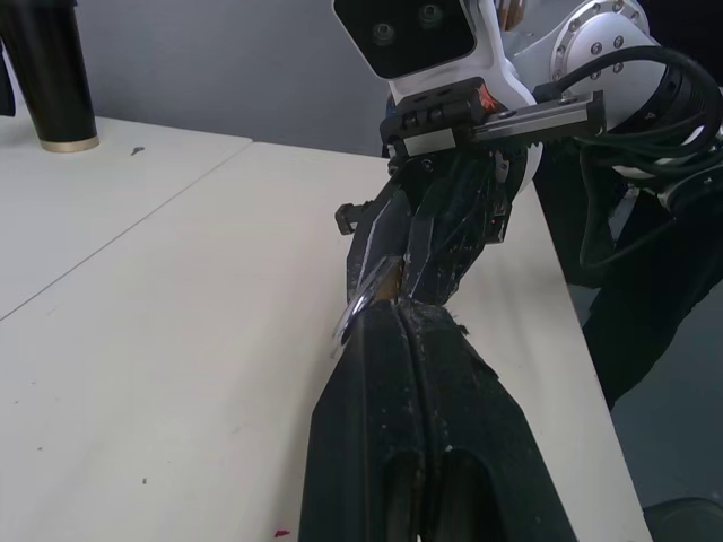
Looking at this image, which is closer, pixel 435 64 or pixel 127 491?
pixel 435 64

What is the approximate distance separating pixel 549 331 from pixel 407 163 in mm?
214

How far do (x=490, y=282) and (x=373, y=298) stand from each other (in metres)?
0.276

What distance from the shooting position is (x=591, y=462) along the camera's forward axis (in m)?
0.230

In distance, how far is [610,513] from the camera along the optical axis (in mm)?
208

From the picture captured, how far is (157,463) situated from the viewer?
21.1cm

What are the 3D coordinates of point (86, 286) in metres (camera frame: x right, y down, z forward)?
(-0.202, 0.008, 0.327)

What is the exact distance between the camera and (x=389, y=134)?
0.508 feet

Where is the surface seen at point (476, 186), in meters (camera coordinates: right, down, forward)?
(0.037, -0.028, 0.140)

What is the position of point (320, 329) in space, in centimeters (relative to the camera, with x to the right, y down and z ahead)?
(-2.6, 3.6, 29.8)

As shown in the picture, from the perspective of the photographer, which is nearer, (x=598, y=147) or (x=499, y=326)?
(x=598, y=147)

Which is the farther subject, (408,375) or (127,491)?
(127,491)

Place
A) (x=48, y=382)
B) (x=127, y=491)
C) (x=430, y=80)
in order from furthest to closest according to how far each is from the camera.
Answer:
(x=48, y=382), (x=127, y=491), (x=430, y=80)

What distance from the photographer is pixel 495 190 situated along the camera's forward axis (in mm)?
155

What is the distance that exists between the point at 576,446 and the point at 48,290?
36.2cm

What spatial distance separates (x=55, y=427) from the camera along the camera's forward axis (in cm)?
22.6

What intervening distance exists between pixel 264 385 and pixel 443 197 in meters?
0.170

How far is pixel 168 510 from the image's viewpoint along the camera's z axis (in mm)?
192

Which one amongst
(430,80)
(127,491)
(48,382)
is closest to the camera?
(430,80)

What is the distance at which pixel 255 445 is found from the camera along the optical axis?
8.72 inches

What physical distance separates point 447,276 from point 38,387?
0.817 feet

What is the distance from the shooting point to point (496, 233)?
15.4 centimetres

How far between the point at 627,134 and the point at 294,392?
230mm
